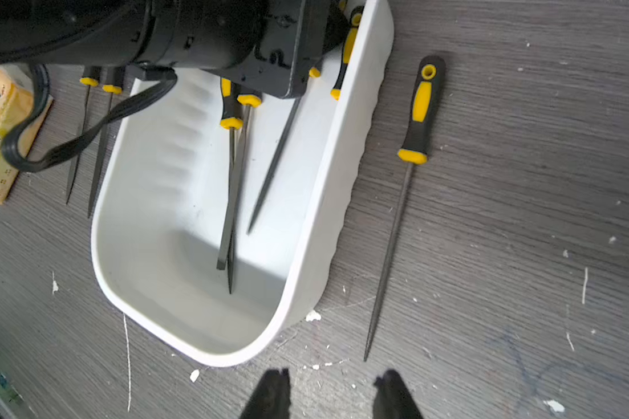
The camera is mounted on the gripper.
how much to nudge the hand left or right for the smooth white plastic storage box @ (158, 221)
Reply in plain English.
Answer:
Looks like 136 mm to the left.
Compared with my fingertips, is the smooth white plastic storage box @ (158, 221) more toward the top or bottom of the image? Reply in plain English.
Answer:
The smooth white plastic storage box @ (158, 221) is closer to the top edge than the fingertips.
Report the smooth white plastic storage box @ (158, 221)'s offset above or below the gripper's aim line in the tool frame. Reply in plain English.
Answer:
You'd move 74 mm down.
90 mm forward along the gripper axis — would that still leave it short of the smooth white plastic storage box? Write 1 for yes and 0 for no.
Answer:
1
